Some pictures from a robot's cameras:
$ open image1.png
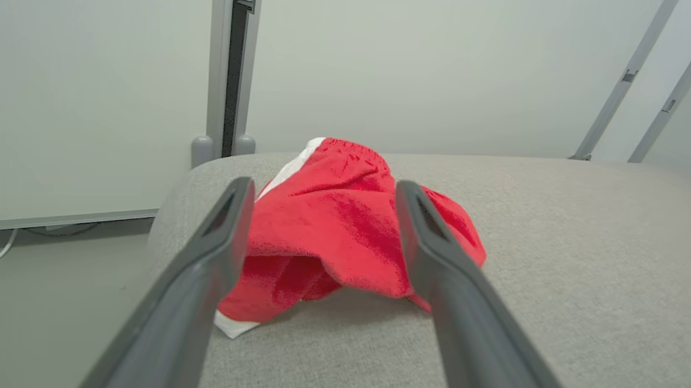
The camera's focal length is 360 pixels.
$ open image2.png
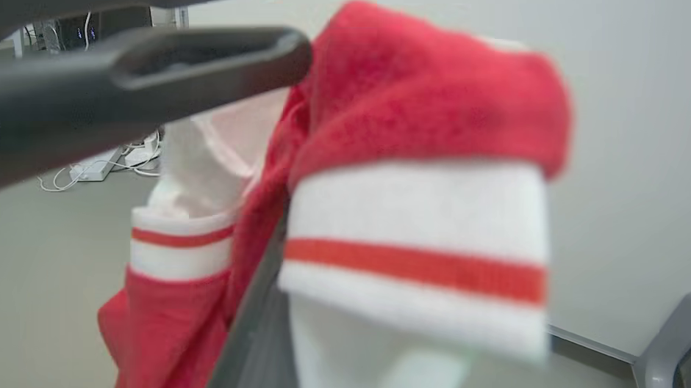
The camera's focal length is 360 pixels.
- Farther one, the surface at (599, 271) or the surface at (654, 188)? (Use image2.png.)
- the surface at (599, 271)
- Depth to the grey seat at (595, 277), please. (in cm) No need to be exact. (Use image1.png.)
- ~33 centimeters
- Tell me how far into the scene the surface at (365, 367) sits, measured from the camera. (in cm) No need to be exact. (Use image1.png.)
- ~22 centimeters
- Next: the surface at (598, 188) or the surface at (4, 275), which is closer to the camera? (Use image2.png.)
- the surface at (598, 188)
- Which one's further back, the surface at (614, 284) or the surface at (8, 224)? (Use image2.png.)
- the surface at (8, 224)
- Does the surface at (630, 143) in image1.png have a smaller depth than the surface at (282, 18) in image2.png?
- no
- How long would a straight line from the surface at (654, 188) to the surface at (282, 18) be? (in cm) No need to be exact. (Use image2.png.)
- ~62 centimeters
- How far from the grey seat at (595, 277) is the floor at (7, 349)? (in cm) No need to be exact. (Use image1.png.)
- ~75 centimeters
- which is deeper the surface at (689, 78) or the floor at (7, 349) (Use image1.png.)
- the surface at (689, 78)
